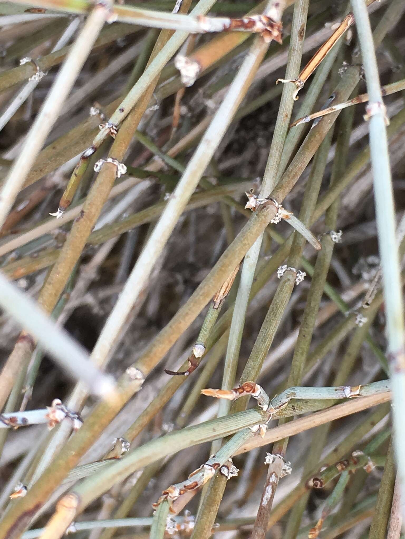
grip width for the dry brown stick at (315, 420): 0.2 cm
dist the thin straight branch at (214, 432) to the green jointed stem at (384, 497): 4.3 cm
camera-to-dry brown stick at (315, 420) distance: 13.9 cm
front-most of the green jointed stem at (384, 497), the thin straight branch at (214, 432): The thin straight branch
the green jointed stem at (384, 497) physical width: 0.3 cm
